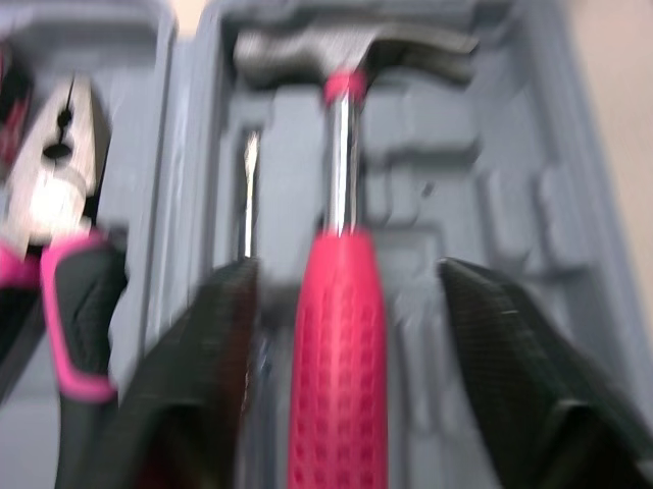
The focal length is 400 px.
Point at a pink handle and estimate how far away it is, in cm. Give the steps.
Position in the image: (339, 412)
Edges: (294, 361), (385, 361)
Size in pixels = 385 - 294 = 91 px
Physical size ~ 2.3 cm
Depth = focal length * physical size / size in pixels = 400 * 2.3 / 91 = 10.1 cm
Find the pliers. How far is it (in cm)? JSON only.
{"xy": [55, 252], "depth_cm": 10.7}
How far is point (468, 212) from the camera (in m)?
0.115
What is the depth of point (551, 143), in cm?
12.0
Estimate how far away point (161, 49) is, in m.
0.130
